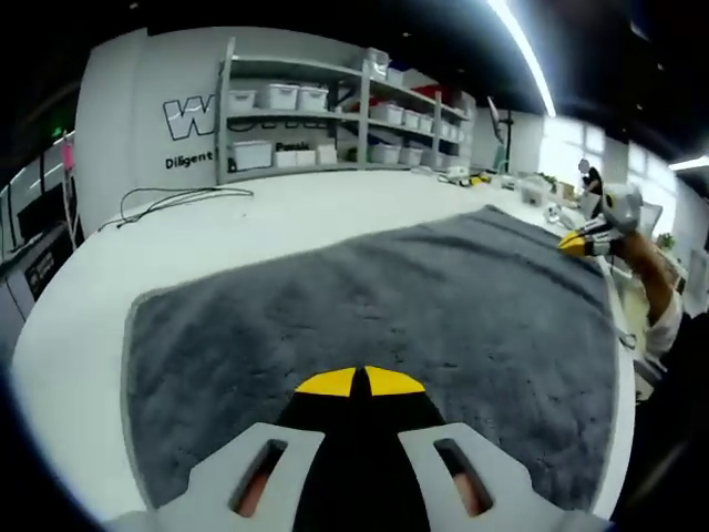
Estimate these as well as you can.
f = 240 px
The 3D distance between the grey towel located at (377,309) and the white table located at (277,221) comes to 27.3 centimeters.
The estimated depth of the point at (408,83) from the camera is 312.2 centimeters.
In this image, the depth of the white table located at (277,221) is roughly 37.5 centimeters.
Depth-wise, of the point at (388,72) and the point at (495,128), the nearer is the point at (495,128).
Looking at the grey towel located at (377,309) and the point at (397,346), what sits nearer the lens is the point at (397,346).
